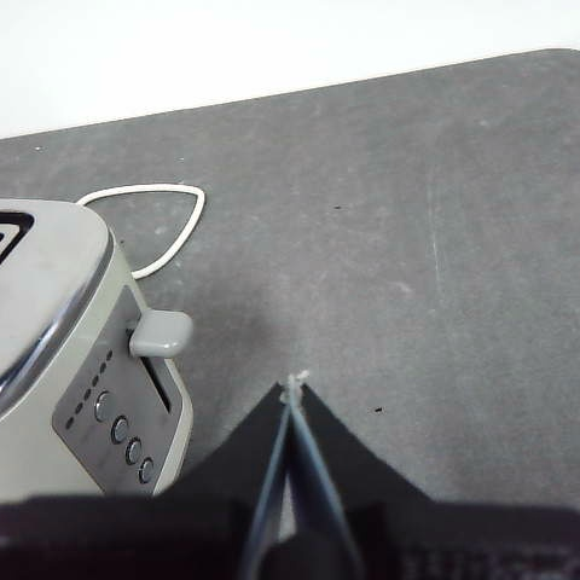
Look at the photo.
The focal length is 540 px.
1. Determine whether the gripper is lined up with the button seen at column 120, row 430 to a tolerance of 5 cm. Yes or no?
No.
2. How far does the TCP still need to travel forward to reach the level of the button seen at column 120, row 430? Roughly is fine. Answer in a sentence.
For the fingertips to be even with the button seen at column 120, row 430, the arm must advance 11 cm.
